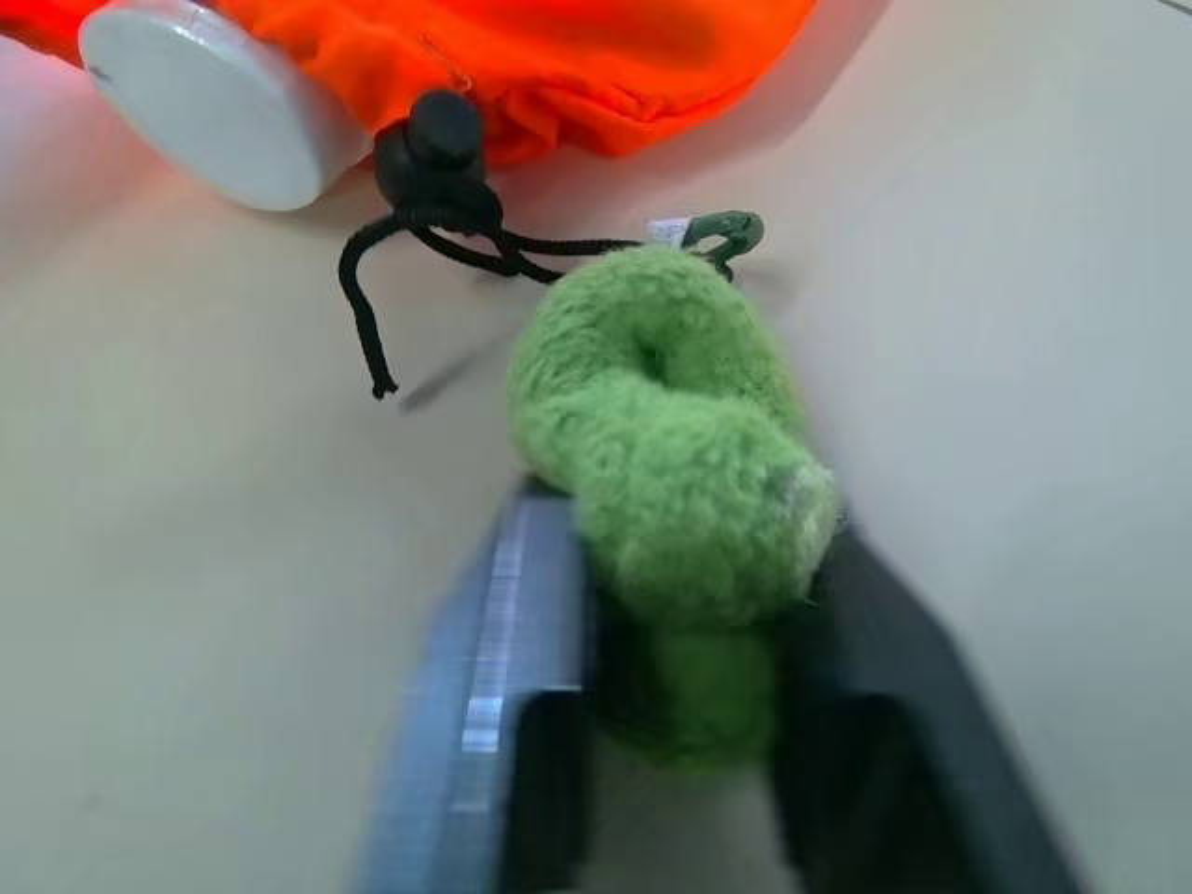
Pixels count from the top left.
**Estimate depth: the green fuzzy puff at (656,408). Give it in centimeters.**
approximately 7.7 cm

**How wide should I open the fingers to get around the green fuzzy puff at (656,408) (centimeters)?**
approximately 2.4 cm

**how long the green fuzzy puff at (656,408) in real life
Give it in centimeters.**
approximately 5.9 cm

